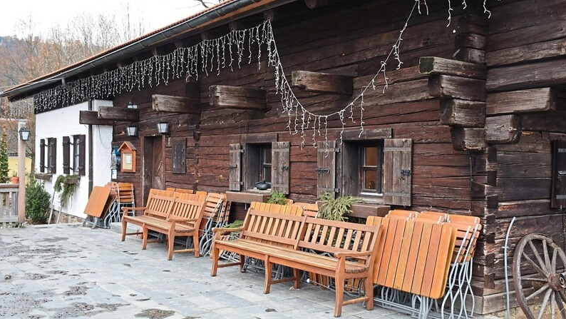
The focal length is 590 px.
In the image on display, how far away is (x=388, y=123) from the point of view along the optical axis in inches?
264

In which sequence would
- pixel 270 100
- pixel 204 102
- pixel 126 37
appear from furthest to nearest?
pixel 126 37 > pixel 204 102 > pixel 270 100

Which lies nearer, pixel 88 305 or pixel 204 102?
pixel 88 305

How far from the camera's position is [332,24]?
7500mm

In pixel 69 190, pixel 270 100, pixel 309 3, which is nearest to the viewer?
pixel 309 3

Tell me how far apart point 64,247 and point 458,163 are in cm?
666

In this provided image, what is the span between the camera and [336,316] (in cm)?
550

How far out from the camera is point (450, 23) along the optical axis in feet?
19.5

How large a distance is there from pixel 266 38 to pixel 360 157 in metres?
2.34

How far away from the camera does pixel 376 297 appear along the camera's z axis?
6.03 m

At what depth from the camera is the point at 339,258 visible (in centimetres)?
545

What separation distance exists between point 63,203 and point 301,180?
951cm

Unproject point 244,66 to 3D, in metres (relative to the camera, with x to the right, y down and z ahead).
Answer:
(-0.60, -1.46, 9.28)

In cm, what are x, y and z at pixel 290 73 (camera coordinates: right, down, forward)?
(10, -120, 824)

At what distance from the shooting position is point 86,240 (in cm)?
1046

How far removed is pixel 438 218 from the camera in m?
5.97

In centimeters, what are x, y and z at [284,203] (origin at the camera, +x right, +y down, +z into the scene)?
(2, 61, 807)

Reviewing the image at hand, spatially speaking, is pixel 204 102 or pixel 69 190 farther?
pixel 69 190

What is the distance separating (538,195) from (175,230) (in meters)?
4.91

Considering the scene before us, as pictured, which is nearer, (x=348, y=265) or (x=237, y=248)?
(x=348, y=265)

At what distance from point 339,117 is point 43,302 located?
396 cm

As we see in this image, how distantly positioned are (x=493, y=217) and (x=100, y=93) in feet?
33.6

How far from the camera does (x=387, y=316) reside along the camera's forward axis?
557cm
